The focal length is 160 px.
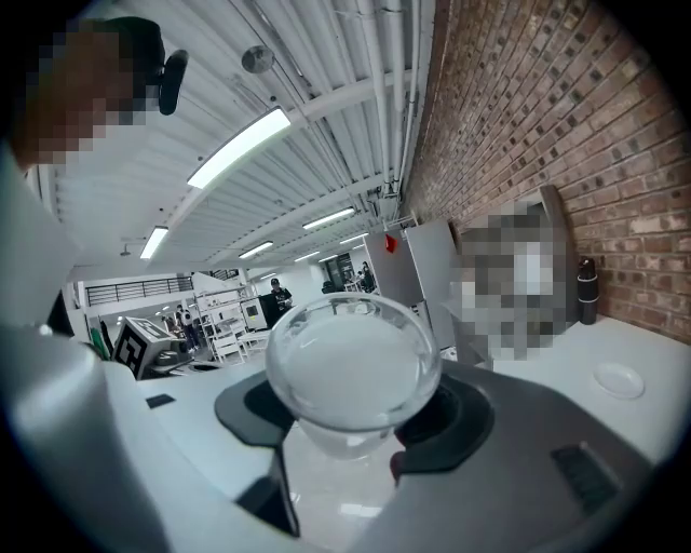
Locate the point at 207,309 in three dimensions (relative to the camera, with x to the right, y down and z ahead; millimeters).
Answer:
(-3737, 898, 3521)

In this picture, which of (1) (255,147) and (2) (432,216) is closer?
(1) (255,147)

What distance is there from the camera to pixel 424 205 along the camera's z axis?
2366mm

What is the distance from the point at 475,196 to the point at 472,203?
0.10m

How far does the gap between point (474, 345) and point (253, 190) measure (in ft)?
11.41

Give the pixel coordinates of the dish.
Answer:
[618, 378]

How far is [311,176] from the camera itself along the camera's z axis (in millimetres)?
2464

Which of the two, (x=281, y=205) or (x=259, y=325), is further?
(x=281, y=205)

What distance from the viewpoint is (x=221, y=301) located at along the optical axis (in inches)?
155.39

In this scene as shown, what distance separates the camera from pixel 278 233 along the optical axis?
12.782ft

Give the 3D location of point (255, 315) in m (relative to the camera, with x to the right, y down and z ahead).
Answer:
(-1.303, 0.562, 2.073)

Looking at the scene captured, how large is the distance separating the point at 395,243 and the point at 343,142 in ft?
5.24

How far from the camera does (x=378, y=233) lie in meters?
1.62

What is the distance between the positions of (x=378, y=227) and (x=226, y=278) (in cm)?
499.1

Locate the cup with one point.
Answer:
[352, 366]

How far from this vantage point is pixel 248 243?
3641 millimetres

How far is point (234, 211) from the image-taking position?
2.52 meters

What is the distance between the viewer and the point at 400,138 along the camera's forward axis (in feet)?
4.97

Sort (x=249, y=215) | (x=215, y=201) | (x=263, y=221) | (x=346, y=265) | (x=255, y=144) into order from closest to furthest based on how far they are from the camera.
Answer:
(x=255, y=144)
(x=215, y=201)
(x=249, y=215)
(x=263, y=221)
(x=346, y=265)
